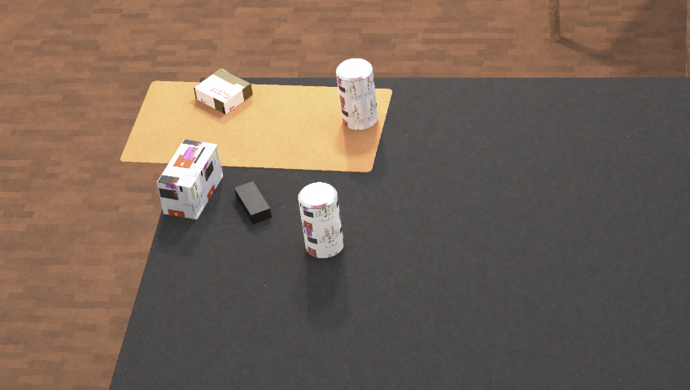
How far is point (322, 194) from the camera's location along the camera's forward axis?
3.322m

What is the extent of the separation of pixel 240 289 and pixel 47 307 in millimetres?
1265

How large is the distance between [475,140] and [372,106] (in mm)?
198

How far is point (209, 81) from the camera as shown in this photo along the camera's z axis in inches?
147.35

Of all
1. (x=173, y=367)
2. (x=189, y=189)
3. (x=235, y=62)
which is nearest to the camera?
(x=173, y=367)

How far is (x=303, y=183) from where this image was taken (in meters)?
3.538

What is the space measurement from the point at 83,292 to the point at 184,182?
1.148m

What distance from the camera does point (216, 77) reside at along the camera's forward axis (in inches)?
147.64

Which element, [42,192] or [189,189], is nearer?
[189,189]

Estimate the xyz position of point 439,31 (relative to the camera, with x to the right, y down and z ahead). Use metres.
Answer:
(0.246, -0.425, 5.148)

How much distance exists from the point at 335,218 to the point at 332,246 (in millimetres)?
55

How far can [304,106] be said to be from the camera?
3.704m

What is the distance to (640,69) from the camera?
16.216 ft

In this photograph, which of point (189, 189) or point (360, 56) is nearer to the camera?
point (189, 189)

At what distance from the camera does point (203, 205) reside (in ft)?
11.509

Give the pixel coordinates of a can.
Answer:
(320, 220)

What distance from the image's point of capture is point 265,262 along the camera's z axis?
3.390 metres

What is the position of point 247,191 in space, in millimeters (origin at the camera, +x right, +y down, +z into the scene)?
(-172, -6, 3503)
